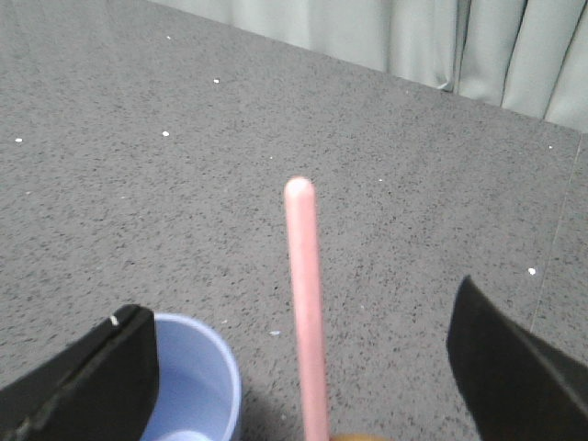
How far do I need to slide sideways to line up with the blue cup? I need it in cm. 5.3 left
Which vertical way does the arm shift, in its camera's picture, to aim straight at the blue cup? down
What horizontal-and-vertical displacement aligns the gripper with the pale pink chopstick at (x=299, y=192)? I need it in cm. 0.1 left / 3.3 up
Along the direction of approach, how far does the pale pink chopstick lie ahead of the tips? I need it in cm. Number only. 1.7
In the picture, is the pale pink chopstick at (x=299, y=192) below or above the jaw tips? above
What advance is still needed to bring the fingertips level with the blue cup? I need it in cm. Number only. 9.4
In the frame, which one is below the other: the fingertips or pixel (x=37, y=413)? pixel (x=37, y=413)
